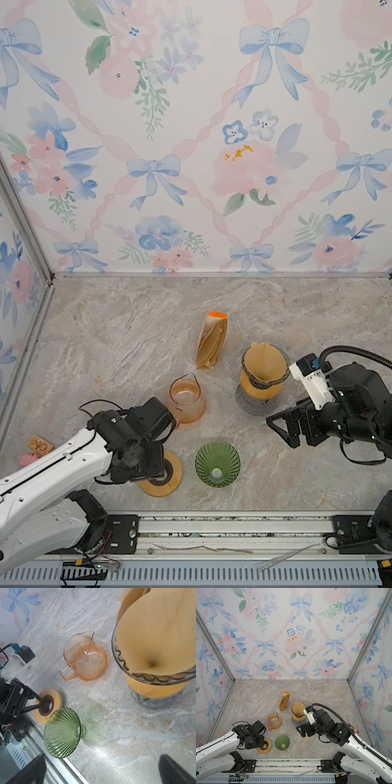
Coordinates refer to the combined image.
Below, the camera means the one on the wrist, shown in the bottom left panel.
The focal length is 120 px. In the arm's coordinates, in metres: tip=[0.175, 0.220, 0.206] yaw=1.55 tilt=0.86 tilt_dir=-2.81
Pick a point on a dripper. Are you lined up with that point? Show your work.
Dripper: pixel (162, 677)
Going straight down, the gripper lands at: (134, 744)
Offset right in the picture ≈ 0.056 m
Offset up in the picture ≈ 0.068 m
Picture right, in the arm's axes = (cos(yaw), sin(yaw)) = (cos(1.55), sin(1.55)) = (0.021, 1.000)
Picture up, in the arm's axes = (-sin(yaw), cos(yaw)) = (-1.000, 0.021)
Move = offset right · picture right + offset up · picture up = 0.056 · (0.021, 1.000) + 0.068 · (-1.000, 0.021) = (-0.067, 0.057) m
Goal = tip + move = (0.175, 0.220) + (-0.067, 0.057) = (0.108, 0.277) m
Distance to move = √((-0.067)² + 0.057²) = 0.088 m
Lined up (within 0.02 m)? 0.088 ≥ 0.02, so no
